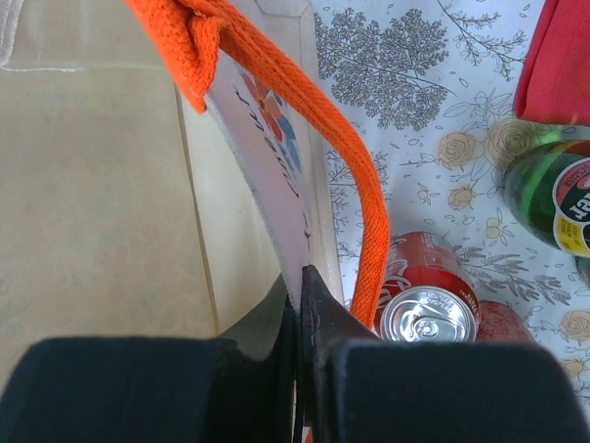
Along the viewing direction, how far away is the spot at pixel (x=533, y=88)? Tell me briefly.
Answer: About 27.0 cm from the camera.
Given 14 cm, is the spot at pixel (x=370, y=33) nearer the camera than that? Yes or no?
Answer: no
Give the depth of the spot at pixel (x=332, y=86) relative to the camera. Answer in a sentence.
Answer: That's 31.8 cm.
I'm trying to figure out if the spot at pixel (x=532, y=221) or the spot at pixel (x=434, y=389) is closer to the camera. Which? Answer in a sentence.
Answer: That's the spot at pixel (x=434, y=389).
